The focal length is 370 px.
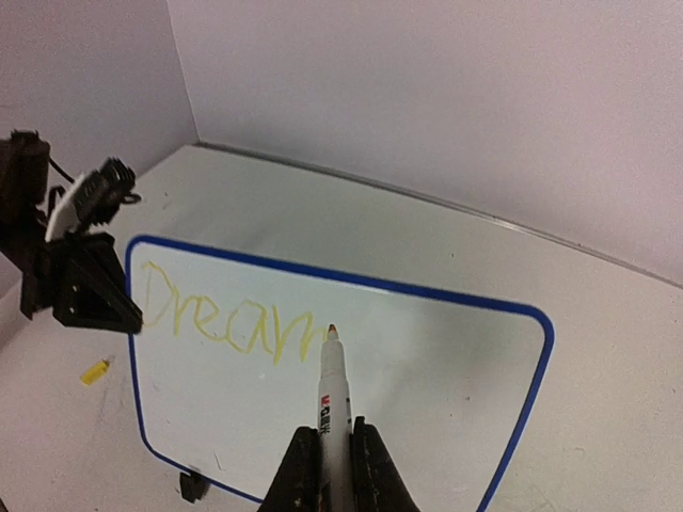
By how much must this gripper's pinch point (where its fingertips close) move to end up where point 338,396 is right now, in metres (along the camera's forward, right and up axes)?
(0.007, -0.001, 0.011)

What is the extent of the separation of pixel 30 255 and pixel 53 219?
3.6 centimetres

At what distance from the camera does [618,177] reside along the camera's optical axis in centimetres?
40.9

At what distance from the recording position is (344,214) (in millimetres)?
569

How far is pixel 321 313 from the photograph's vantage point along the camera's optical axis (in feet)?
0.716

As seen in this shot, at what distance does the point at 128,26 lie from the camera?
0.550 metres

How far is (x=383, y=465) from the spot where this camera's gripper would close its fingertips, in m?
0.025

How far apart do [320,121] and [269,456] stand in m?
0.552

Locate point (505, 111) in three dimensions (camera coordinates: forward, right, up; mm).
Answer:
(451, 242, 206)

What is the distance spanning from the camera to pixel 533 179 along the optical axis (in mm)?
494

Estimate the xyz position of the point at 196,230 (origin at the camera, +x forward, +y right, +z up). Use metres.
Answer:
(0.566, -0.219, 0.043)

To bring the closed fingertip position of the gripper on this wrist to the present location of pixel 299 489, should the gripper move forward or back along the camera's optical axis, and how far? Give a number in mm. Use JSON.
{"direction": "back", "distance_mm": 31}

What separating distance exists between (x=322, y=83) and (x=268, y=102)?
5.46 inches

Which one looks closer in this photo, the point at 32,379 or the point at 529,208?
the point at 32,379

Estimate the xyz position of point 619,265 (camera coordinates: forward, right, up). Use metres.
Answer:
(0.476, 0.469, -0.012)

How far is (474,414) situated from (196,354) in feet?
0.641

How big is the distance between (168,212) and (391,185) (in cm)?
40.3

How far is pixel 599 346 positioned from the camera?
365mm

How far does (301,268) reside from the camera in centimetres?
21.7

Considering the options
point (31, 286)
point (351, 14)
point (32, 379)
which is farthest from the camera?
point (351, 14)

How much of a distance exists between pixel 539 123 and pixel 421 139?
7.50 inches

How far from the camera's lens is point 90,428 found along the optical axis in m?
0.327

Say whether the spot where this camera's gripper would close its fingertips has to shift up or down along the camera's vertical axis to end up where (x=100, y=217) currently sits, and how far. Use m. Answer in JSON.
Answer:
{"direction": "up", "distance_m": 0.084}

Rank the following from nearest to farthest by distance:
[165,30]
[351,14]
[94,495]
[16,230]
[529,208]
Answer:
[16,230] → [94,495] → [351,14] → [529,208] → [165,30]

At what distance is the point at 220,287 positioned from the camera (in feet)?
0.768

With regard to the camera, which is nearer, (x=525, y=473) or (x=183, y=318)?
(x=183, y=318)
